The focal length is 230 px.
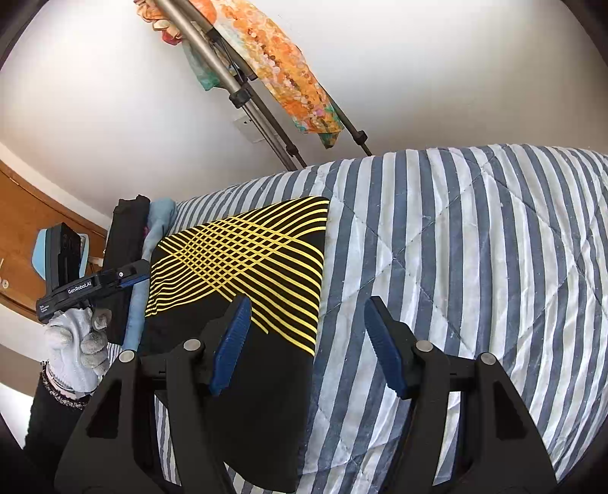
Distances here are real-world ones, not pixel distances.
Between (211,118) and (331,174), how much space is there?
43.9cm

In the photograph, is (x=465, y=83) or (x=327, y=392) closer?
(x=327, y=392)

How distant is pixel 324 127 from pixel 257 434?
0.38 meters

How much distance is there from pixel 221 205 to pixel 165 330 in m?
0.16

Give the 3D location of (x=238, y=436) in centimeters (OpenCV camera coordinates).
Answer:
(-5.3, 15.4, 13.0)

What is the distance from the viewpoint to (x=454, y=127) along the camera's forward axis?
0.37 m

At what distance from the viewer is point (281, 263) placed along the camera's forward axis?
0.566 feet

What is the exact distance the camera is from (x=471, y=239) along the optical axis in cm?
12.5

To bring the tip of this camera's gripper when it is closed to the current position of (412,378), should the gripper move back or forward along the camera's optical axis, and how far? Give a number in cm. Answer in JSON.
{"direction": "back", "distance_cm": 6.8}

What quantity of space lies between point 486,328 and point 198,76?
0.43 m

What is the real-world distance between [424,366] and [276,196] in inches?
7.69

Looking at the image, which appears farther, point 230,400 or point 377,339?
point 230,400

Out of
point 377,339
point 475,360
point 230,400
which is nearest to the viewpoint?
point 475,360

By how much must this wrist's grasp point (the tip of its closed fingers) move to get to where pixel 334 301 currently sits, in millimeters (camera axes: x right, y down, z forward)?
(18, 6, 29)

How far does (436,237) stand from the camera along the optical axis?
0.455 feet

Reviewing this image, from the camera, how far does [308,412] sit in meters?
0.13

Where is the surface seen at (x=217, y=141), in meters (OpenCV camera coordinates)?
(-0.239, -0.266, 0.561)

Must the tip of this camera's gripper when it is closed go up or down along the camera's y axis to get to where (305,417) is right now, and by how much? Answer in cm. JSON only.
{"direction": "down", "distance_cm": 7.7}

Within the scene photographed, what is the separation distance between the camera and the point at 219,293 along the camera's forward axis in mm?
199

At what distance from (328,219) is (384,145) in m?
0.39

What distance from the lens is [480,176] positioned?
13.5cm

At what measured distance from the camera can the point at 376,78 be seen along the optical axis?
32.8cm

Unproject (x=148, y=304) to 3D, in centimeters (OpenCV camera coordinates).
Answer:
(-20.0, 8.2, 24.0)

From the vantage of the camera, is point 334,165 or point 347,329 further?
point 334,165

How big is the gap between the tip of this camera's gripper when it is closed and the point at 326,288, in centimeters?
3.7

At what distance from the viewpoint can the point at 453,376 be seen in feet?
0.19

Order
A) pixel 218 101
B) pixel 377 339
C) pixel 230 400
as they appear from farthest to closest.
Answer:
1. pixel 218 101
2. pixel 230 400
3. pixel 377 339
